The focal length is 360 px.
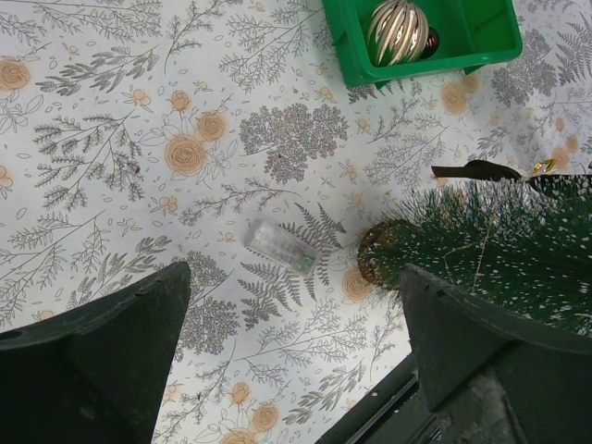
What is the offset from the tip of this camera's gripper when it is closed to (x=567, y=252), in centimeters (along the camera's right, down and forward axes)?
(13.5, -0.6, 2.7)

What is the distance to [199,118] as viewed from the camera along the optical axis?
370 millimetres

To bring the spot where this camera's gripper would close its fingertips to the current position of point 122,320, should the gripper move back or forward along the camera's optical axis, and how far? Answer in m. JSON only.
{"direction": "back", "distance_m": 0.058}

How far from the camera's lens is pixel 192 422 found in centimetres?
34.9

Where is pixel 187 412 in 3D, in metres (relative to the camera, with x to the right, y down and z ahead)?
(-0.107, 0.182, 0.348)

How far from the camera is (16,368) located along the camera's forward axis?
5.8 centimetres

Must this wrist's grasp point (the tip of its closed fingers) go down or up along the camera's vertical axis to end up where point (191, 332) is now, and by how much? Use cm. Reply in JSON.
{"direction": "down", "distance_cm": 8.6}

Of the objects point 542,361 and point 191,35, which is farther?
point 191,35

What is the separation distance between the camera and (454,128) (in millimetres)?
488

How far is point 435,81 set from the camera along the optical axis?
0.481 m

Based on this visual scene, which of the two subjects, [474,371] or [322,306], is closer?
[474,371]

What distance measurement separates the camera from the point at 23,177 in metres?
0.313

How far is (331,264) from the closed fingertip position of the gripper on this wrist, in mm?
267

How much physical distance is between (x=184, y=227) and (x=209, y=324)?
0.329 feet

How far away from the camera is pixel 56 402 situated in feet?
0.222

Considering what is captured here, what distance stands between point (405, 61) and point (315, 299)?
0.282 meters

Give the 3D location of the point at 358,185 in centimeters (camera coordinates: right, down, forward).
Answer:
(7.3, -4.8, 43.0)

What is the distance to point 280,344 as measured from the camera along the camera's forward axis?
38.5 cm

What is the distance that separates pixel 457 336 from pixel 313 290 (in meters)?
0.311

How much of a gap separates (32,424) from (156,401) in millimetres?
55

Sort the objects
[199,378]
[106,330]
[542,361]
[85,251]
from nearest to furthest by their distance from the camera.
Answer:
[542,361]
[106,330]
[85,251]
[199,378]

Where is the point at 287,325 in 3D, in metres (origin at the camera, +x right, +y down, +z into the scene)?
(-0.011, 0.107, 0.389)

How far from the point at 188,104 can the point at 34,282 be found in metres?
0.217

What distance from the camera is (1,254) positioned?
0.998 feet

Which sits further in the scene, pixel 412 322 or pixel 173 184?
pixel 173 184

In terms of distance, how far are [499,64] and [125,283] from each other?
1.892 ft

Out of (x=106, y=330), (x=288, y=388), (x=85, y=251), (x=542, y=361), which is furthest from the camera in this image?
(x=288, y=388)
